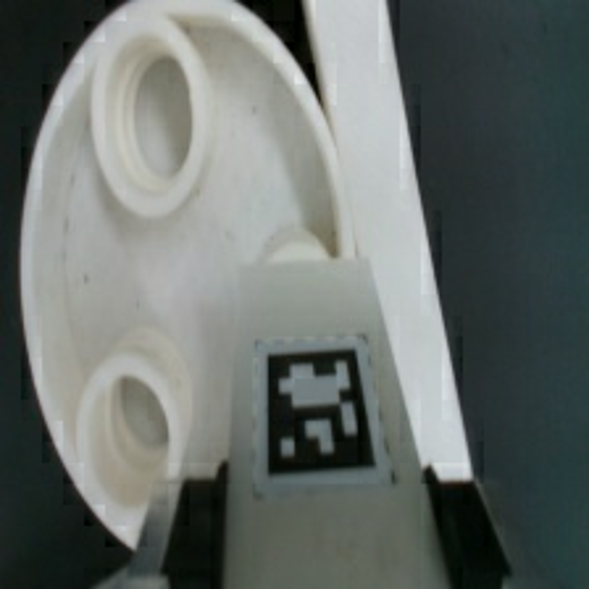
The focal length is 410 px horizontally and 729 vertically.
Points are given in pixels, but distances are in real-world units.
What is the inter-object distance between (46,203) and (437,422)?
0.420 ft

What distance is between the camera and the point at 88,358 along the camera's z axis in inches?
5.79

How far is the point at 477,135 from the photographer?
15.2 centimetres

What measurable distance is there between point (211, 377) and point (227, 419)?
1.0 centimetres

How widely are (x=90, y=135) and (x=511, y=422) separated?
6.48 inches

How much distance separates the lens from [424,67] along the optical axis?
0.149m

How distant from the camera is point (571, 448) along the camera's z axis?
6.57 inches

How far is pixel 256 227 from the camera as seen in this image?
0.147m

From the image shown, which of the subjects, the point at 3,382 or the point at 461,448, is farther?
the point at 3,382

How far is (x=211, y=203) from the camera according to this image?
0.146 m

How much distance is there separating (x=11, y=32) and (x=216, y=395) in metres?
0.101

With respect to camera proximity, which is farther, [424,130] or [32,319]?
[424,130]

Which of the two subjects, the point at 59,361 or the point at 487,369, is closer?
the point at 59,361

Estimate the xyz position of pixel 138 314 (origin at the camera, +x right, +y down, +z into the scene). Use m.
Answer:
(-0.058, 0.005, 0.149)

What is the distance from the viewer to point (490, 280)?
15.8 cm

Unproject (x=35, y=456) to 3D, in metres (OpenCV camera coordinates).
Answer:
(-0.103, 0.037, 0.163)

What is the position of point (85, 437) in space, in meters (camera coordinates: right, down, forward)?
(-0.070, 0.027, 0.137)

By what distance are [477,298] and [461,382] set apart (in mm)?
19

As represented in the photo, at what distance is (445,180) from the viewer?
0.153 metres

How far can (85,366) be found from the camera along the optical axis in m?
0.147

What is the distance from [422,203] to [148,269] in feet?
0.329
